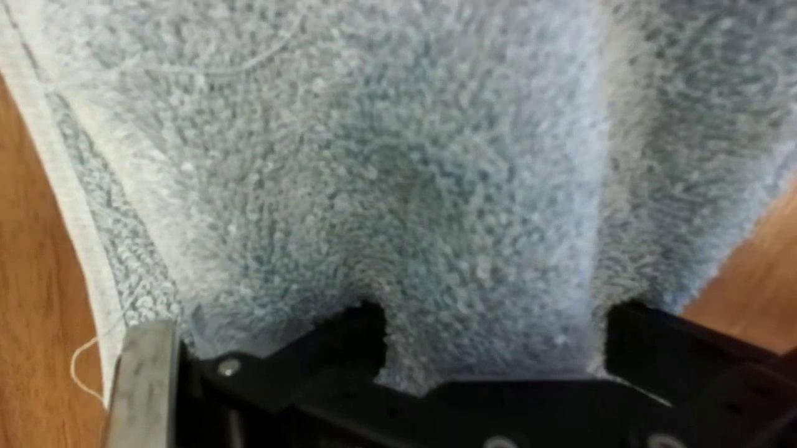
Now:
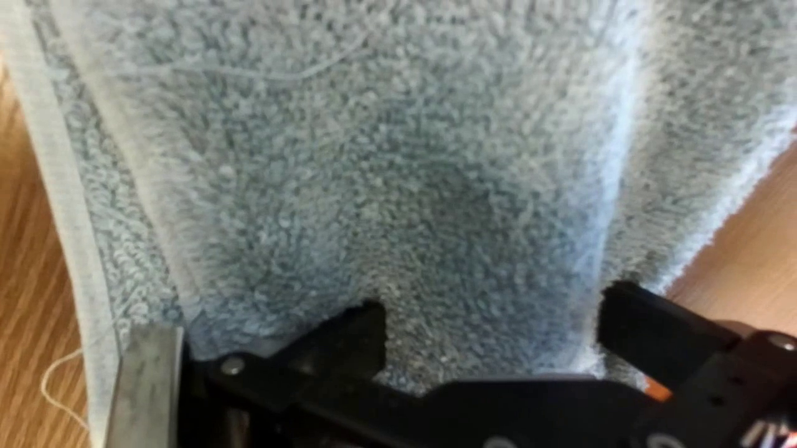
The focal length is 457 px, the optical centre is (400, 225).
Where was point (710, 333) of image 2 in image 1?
on the gripper
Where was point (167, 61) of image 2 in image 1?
moved
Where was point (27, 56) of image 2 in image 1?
moved
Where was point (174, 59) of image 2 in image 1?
moved
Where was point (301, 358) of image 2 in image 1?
on the gripper
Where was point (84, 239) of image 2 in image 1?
moved
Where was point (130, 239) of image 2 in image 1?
moved
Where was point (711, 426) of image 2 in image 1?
on the gripper
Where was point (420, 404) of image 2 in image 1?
on the gripper
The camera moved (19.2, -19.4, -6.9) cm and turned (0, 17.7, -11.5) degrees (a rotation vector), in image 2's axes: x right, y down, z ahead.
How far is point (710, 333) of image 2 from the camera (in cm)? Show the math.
In image 1: it moves with the camera, so can't triangulate
Depth ≈ 10.9 cm
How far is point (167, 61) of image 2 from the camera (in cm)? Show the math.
In image 1: it moved, so can't triangulate
Depth ≈ 9.6 cm
